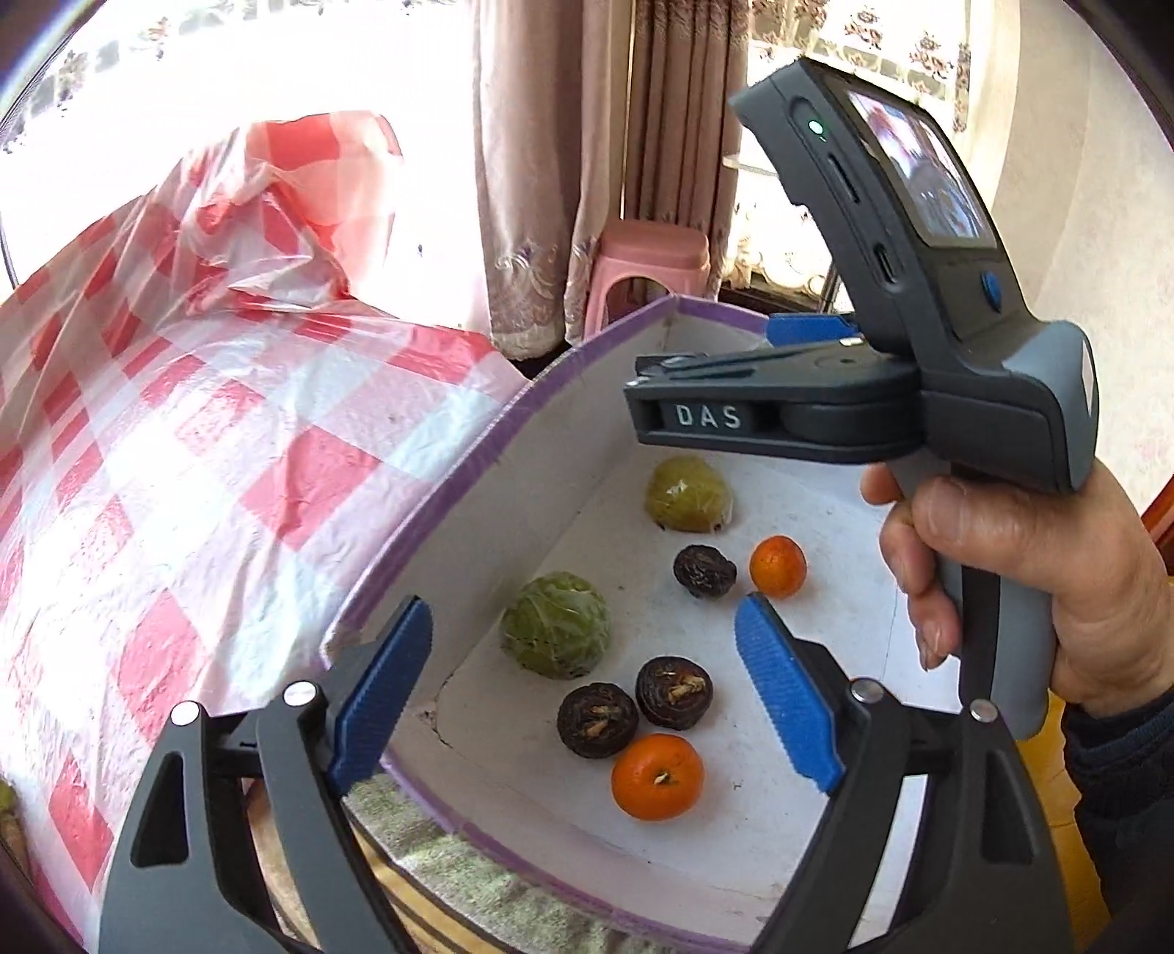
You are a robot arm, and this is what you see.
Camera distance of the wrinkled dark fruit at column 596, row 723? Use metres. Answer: approximately 0.193 meters
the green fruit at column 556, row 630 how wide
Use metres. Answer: approximately 0.055 meters
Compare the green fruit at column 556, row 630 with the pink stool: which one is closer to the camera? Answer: the green fruit
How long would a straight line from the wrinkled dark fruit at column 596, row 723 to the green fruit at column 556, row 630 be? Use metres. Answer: approximately 0.052 meters
